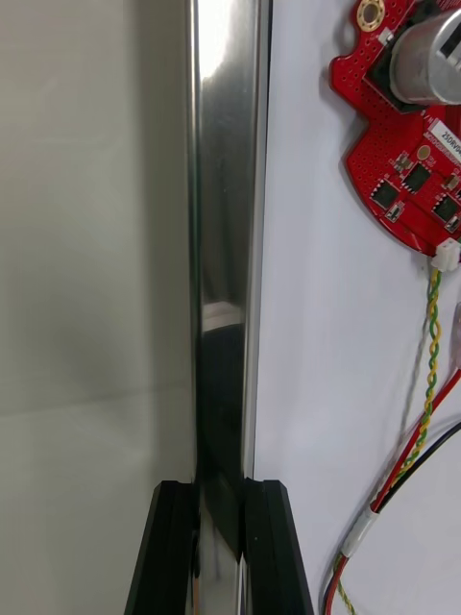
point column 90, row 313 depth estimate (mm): 95
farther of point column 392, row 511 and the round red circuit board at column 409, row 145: point column 392, row 511
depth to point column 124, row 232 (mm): 90
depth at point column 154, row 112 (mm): 83
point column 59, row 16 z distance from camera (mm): 73
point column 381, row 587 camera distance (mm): 168
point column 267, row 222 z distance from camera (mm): 97
